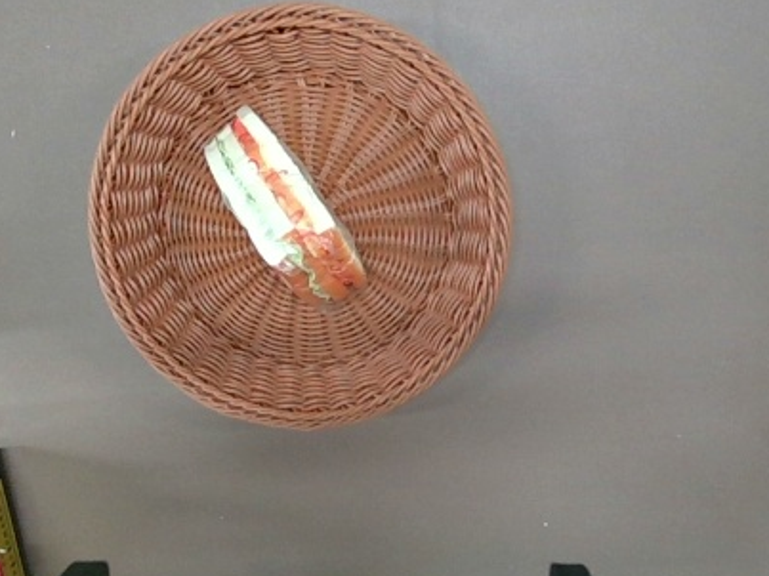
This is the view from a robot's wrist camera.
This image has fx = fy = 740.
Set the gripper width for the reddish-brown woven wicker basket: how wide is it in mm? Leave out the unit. 291
